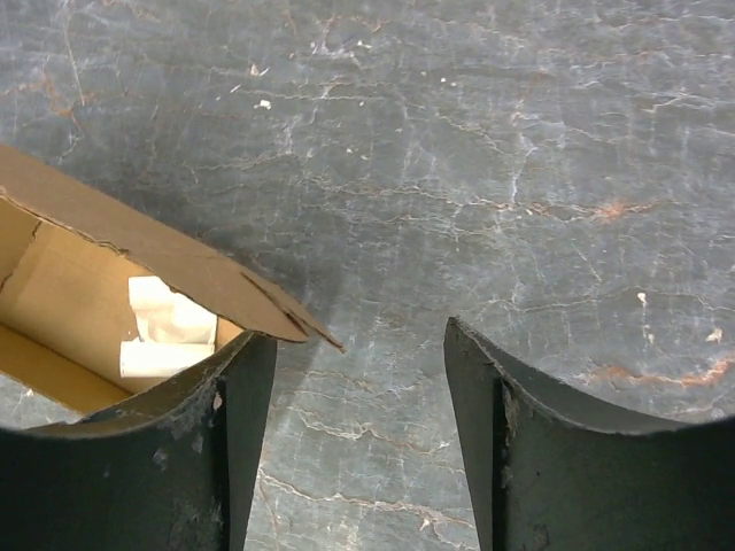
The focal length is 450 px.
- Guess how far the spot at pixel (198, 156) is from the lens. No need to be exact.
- 29cm.
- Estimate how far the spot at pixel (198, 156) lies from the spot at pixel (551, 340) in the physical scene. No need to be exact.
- 25cm.
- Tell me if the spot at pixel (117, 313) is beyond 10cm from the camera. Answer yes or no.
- Yes.
